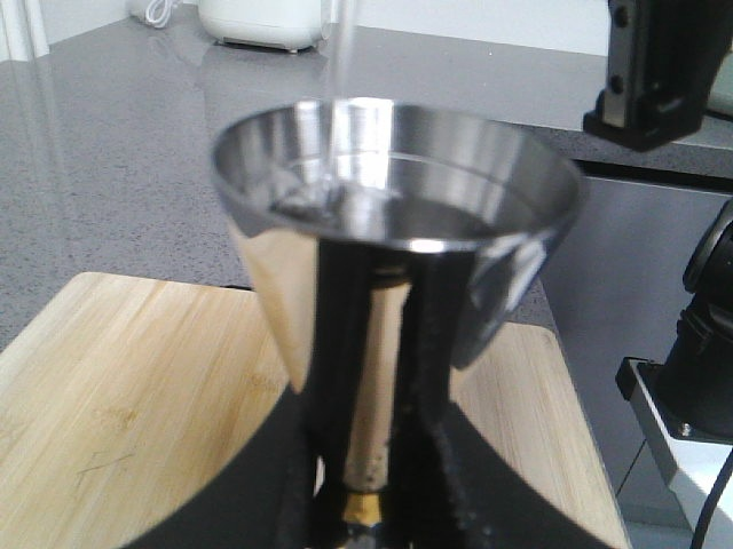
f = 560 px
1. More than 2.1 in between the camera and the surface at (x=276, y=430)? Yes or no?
Yes.
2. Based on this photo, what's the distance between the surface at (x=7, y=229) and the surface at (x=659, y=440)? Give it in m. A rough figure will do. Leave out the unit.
0.50
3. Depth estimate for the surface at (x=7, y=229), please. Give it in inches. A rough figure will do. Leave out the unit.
15
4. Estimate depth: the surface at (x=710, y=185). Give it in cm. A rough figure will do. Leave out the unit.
79
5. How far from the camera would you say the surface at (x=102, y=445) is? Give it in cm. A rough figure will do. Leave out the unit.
23
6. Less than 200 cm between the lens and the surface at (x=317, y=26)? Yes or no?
Yes.
